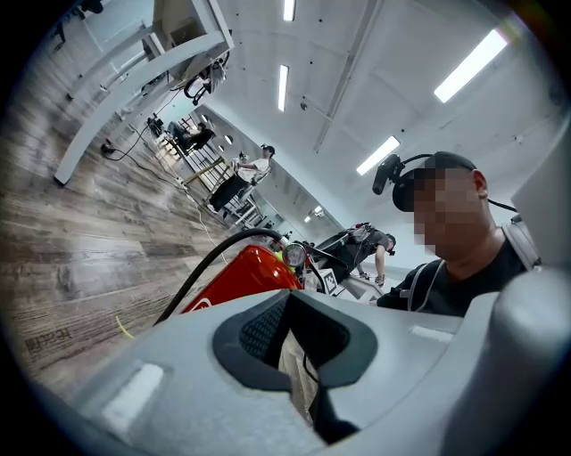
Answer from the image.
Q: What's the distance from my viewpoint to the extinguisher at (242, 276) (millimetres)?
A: 184
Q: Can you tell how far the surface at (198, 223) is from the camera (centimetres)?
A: 118.0
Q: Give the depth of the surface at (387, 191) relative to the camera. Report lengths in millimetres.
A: 2832
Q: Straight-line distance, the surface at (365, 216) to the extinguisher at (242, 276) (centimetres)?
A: 450.2
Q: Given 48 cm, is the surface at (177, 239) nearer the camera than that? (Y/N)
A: N
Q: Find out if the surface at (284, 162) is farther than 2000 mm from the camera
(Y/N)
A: Y
